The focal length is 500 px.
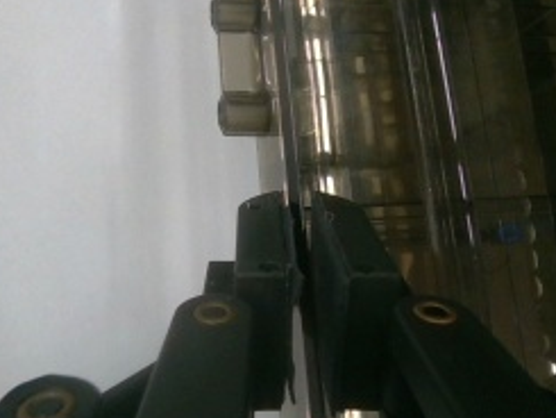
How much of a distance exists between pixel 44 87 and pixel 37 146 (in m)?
0.024

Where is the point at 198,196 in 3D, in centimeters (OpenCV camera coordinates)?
(-3.2, -0.5, 19.3)

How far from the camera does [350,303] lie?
0.077 metres

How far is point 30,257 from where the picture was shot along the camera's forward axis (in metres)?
0.176

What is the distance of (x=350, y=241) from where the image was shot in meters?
0.086

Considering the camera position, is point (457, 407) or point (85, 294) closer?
point (457, 407)

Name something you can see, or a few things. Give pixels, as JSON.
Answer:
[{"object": "clear box wall", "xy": [357, 87]}]

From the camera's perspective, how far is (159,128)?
195 millimetres

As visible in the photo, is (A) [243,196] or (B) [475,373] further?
(A) [243,196]

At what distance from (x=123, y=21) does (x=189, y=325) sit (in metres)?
0.171

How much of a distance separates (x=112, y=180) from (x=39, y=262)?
0.040 metres

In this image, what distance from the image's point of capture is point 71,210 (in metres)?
0.182

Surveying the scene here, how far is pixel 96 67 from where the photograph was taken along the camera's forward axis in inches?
7.65

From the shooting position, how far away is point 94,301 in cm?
17.8

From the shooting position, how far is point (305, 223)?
0.103m

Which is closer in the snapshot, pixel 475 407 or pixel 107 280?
pixel 475 407

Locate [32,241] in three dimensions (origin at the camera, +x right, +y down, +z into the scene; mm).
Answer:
(-91, 12, 177)
